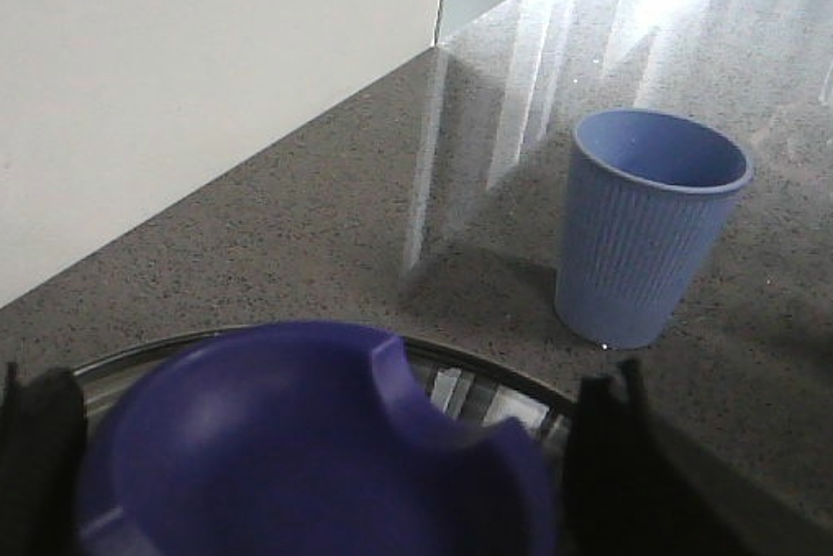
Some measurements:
Determine whether the light blue ribbed cup at x=658, y=154 is narrower than 4 inches. (yes/no)
yes

please estimate depth for the light blue ribbed cup at x=658, y=154
16.4 inches

How long would the light blue ribbed cup at x=658, y=154 be if I held it up to a ruler?
4.7 inches

